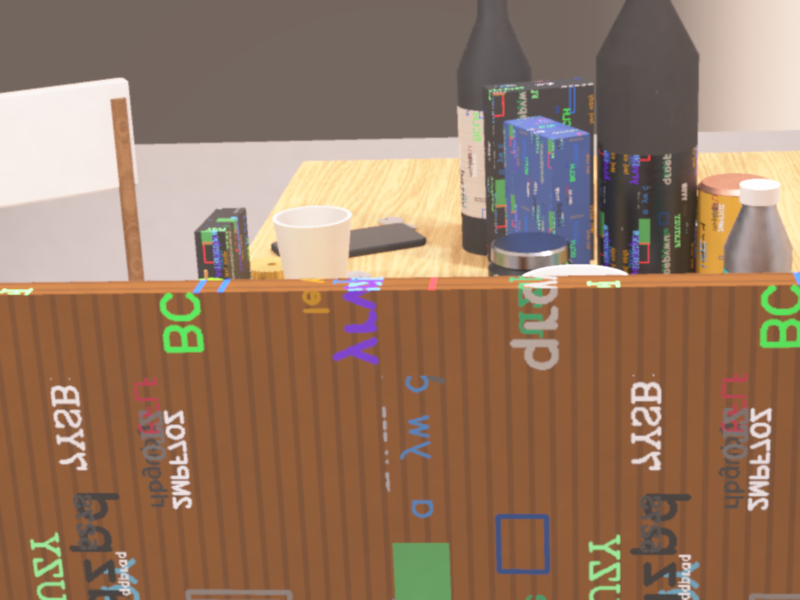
[request] For the spot at (405, 232) and the spot at (702, 269), which is farther from the camera?
[reply] the spot at (405, 232)
[request] Which is farther away in this picture, the spot at (732, 331) or the spot at (511, 261)?
[reply] the spot at (511, 261)
[request] Which one is more distant from the lens: the spot at (451, 424) or the cup @ (313, 241)?
[reply] the cup @ (313, 241)
[request] If you measured straight from the spot at (702, 269) to the cup @ (313, 241) with a ruler, what would you get? [metres]
[reply] 0.35 m
[request] depth of the spot at (234, 200)
[metres]
[reply] 5.19 m
[request] distance from camera to the spot at (314, 501)? [metres]
[reply] 0.83 m
